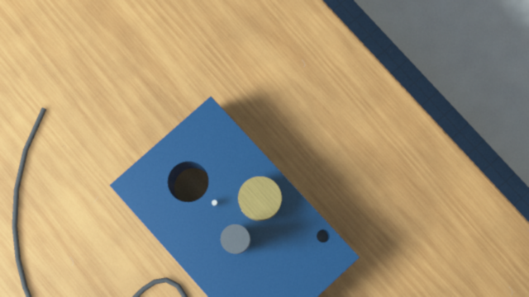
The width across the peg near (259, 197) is 1.4 inches.
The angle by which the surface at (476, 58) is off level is 90°.
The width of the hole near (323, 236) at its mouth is 0.4 inches.
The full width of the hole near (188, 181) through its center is 1.4 inches.
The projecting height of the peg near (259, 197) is 0.9 inches.
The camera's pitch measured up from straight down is 9°.
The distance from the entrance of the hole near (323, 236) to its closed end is 0.6 inches.
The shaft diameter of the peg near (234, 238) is 0.9 inches.
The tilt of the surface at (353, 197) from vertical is 90°.
